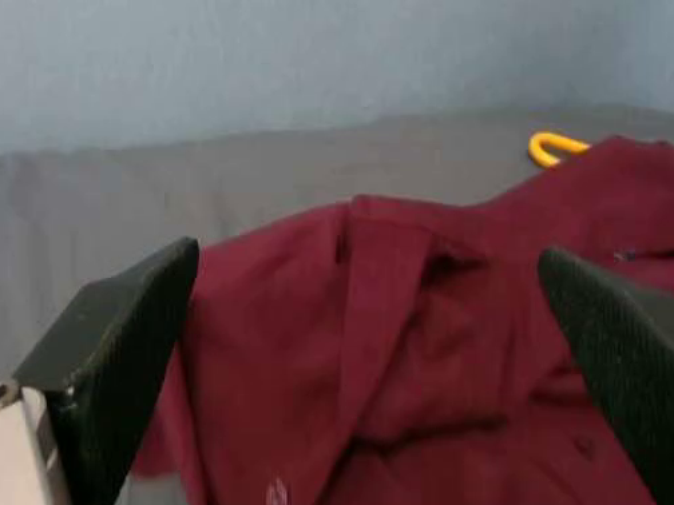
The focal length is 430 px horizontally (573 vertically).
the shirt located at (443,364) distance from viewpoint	28 centimeters
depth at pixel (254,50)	51 centimeters
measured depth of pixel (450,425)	26 centimeters
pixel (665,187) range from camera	37 centimeters
